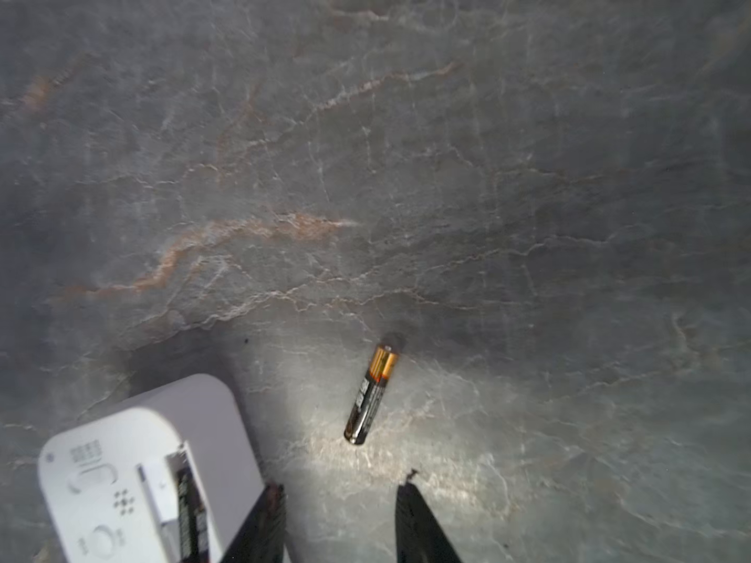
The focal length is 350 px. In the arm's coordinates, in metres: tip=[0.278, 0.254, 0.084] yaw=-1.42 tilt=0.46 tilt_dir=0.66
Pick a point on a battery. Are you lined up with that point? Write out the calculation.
Battery: pixel (384, 357)
Spot straight below the gripper: (371, 422)
Gap right in the image ≈ 0.005 m
Gap up in the image ≈ 0.027 m
Image right, in the arm's axes = (cos(yaw), sin(yaw)) = (cos(-1.42), sin(-1.42)) = (0.150, -0.989)
Image up, in the arm's axes = (-sin(yaw), cos(yaw)) = (0.989, 0.150)
Move = gap right * image right + gap up * image up = 0.005 * (0.150, -0.989) + 0.027 * (0.989, 0.150) = (0.027, -0.001) m
Goal = tip + move = (0.278, 0.254) + (0.027, -0.001) = (0.305, 0.253) m
Distance to move = sqrt(0.027^2 + (-0.001)^2) = 0.027 m
Lined up (within 0.02 m)? 0.027 >= 0.02, so no
